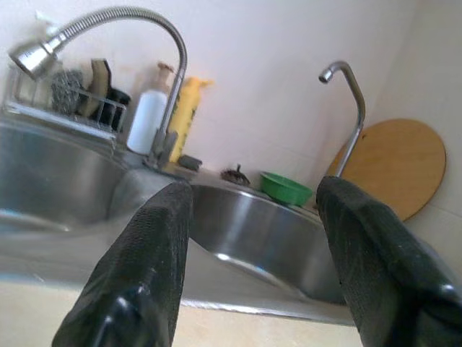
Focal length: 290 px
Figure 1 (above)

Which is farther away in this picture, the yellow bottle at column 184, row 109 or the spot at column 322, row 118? spot at column 322, row 118
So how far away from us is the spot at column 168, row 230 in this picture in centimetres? 6.8
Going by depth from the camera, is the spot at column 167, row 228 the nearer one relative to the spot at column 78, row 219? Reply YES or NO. YES
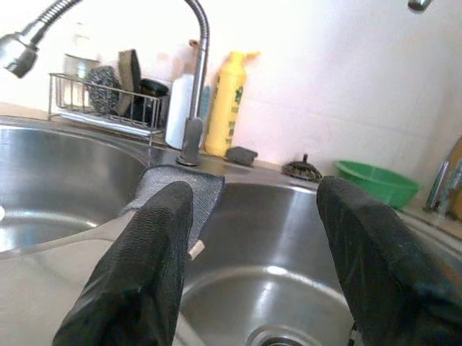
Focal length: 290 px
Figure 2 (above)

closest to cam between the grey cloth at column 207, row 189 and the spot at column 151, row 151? grey cloth at column 207, row 189
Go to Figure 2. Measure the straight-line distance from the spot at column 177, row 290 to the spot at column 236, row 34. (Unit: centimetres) 52.7
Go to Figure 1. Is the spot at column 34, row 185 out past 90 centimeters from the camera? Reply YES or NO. NO
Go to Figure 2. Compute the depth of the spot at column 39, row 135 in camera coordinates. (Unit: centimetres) 48.8
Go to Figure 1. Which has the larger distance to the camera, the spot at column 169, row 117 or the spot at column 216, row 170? spot at column 216, row 170
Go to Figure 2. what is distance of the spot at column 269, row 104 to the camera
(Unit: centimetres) 54.9
